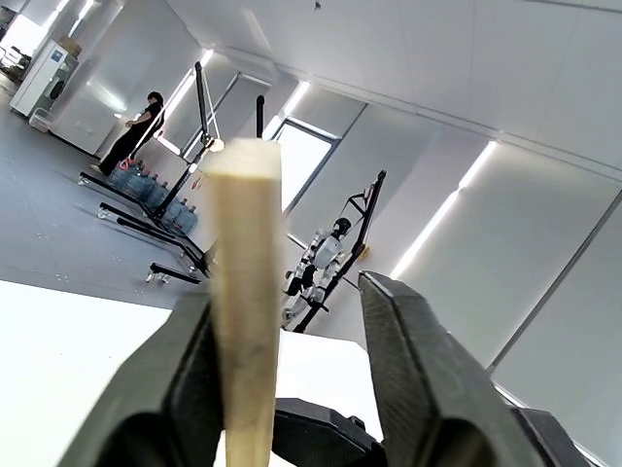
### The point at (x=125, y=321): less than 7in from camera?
No.

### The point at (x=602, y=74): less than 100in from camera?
Yes.

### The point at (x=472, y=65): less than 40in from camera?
No.

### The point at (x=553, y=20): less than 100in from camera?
Yes.

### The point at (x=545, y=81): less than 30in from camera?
No.

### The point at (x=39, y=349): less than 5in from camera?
No.

